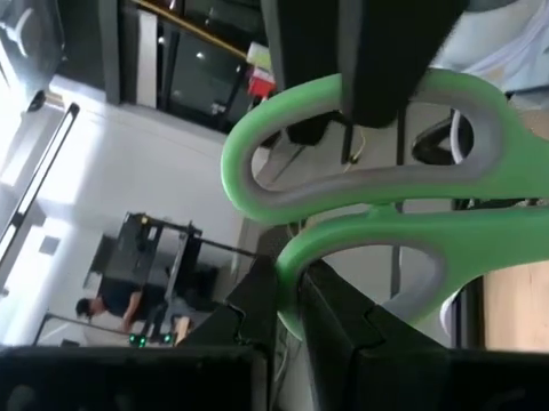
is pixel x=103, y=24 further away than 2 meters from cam Yes
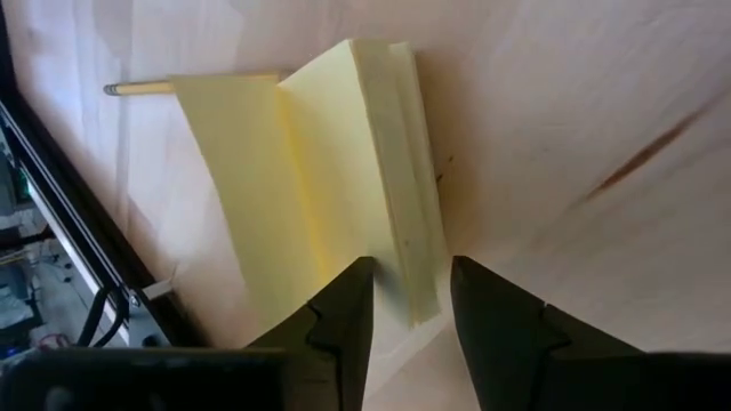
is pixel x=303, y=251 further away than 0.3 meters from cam No
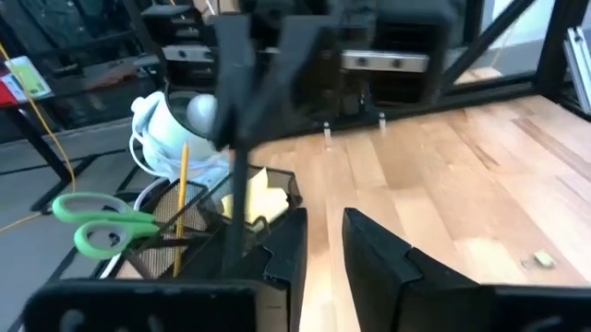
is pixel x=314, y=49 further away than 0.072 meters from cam Yes
